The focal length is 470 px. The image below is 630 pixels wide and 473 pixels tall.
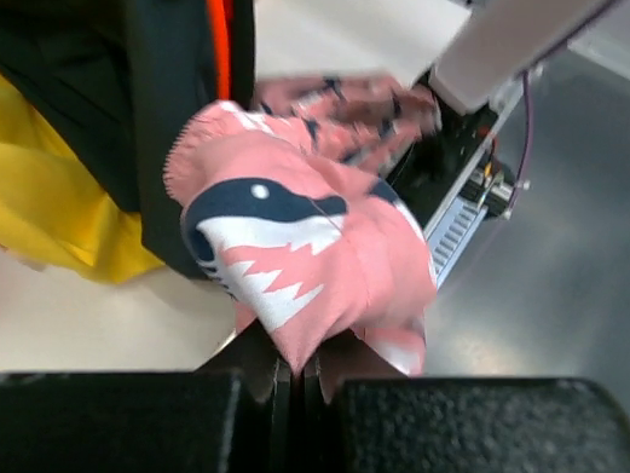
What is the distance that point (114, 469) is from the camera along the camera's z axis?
0.03m

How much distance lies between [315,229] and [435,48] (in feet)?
2.03

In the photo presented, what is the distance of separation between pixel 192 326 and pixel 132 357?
72 mm

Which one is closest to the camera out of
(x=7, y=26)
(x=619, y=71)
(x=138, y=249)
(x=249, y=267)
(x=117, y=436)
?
(x=117, y=436)

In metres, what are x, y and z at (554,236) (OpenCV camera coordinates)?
(0.277, 0.000, 0.550)

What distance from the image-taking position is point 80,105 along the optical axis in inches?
17.16

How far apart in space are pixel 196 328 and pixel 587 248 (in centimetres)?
45.2

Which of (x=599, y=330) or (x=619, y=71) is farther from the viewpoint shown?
(x=619, y=71)

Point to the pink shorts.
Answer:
(362, 267)

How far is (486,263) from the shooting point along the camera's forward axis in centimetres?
53.9

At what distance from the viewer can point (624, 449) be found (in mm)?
32

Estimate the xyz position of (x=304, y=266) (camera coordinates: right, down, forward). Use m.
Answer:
(-0.002, 0.006, 0.098)

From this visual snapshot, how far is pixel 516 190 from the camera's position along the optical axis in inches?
22.00

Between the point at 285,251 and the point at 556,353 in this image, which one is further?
the point at 556,353

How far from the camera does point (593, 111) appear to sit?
0.61 metres

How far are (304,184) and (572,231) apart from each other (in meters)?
0.54

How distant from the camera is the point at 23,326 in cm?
51.4

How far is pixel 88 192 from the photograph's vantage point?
1.433ft
